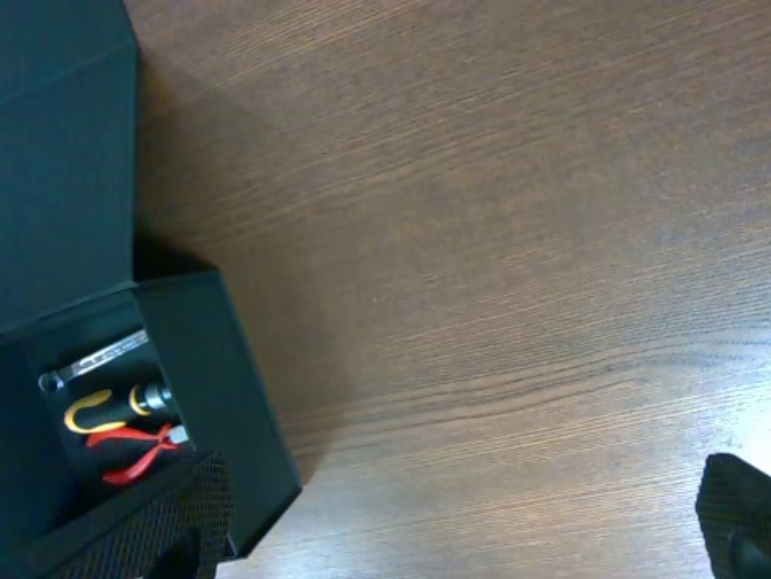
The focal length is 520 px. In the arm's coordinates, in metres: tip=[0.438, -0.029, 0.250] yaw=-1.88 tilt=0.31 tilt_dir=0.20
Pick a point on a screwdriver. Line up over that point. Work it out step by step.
Screwdriver: at (100, 412)
Spot straight below the gripper: (526, 280)
Error right in the image: about -0.311 m
Error up in the image: about -0.104 m
Image right, in the arm's axes = (cos(yaw), sin(yaw)) = (cos(-1.88), sin(-1.88)) = (-0.304, -0.953)
Image up, in the arm's axes = (-sin(yaw), cos(yaw)) = (0.953, -0.304)
Move = error right * image right + error up * image up = -0.311 * (-0.304, -0.953) + (-0.104) * (0.953, -0.304) = (-0.005, 0.328) m
Goal = tip + move = (0.438, -0.029) + (-0.005, 0.328) = (0.433, 0.299) m
Distance to move = sqrt((-0.005)^2 + 0.328^2) = 0.328 m
Lined up before moving (within 0.02 m)? 0.328 >= 0.02, so no
